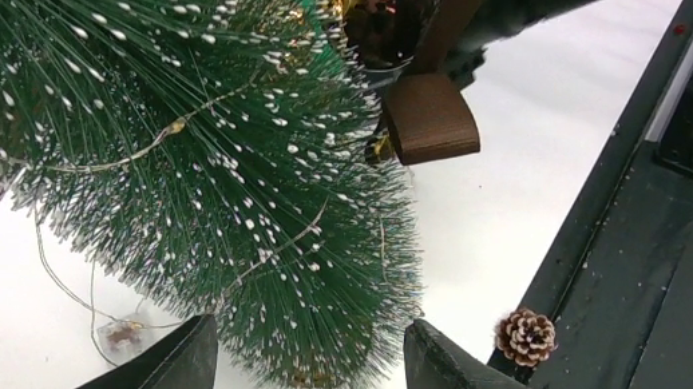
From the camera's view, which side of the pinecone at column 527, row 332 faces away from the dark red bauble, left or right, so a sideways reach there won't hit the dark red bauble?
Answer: Right.
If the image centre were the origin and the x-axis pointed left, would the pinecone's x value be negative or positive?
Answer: Negative.
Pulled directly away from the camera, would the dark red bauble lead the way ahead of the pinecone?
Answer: No.
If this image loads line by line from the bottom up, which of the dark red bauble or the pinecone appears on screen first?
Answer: The pinecone.
